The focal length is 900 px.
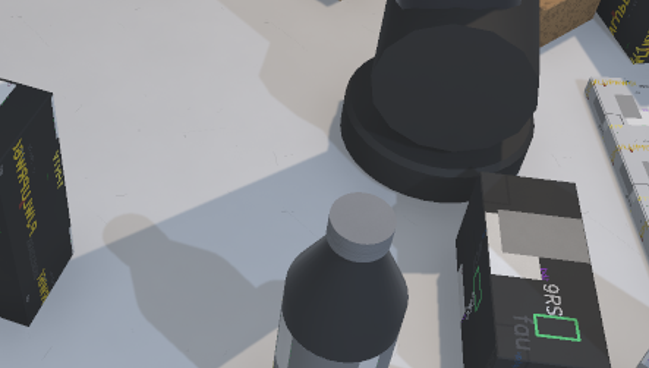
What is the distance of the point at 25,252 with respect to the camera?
508mm

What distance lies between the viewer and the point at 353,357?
1.417ft

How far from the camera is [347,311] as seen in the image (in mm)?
416

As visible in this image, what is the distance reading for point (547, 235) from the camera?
1.807 feet

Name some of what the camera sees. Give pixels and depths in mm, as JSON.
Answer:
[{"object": "box", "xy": [528, 305], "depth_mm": 514}]

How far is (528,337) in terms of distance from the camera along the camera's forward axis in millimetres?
500

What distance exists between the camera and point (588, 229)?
0.656 meters

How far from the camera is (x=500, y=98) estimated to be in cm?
58.7
